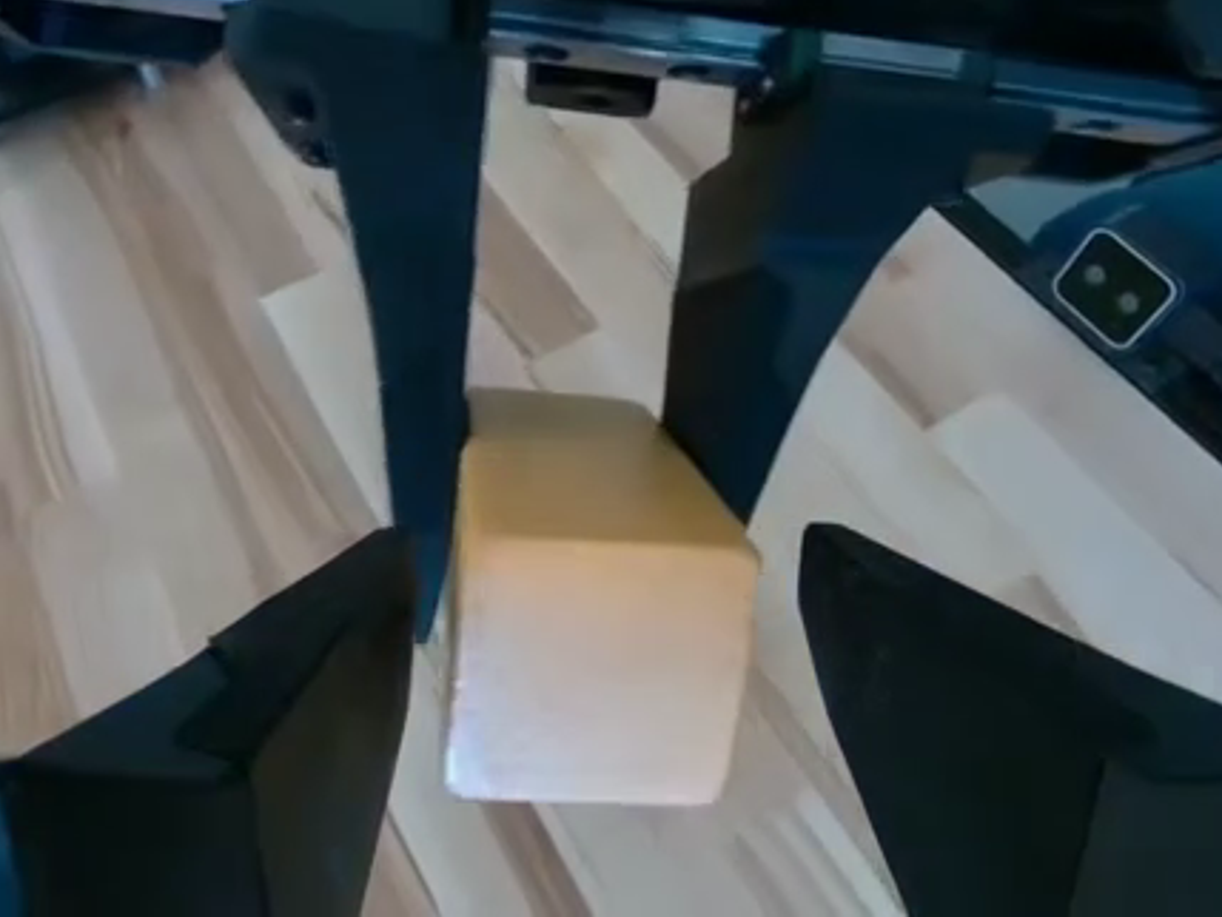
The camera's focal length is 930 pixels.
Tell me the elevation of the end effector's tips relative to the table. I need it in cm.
about 24.6 centimetres
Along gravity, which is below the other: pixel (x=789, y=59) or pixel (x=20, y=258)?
pixel (x=20, y=258)
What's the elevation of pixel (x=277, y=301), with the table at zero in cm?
about 0.0 centimetres
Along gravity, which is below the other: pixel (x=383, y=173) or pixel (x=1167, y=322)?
pixel (x=1167, y=322)
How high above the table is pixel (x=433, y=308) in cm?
about 25.7 centimetres
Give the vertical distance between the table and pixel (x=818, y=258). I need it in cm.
about 25.1 centimetres
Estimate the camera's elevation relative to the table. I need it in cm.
about 34.9 centimetres
